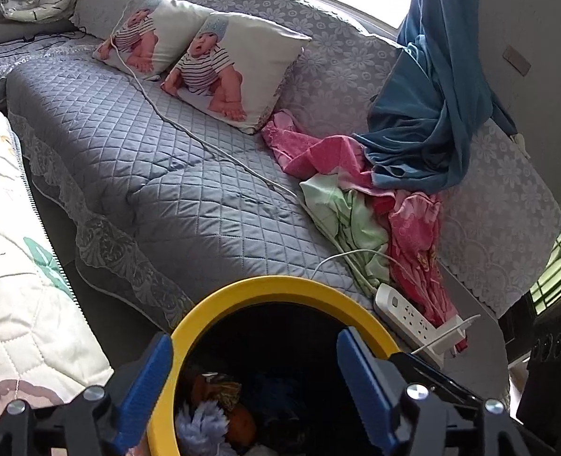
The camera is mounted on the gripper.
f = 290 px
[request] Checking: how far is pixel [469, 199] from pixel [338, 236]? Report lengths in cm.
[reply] 50.0cm
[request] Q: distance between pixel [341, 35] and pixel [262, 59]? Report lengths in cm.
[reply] 32.2cm
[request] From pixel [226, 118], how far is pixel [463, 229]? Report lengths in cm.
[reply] 78.0cm
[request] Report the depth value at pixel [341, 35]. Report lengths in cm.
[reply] 82.3cm
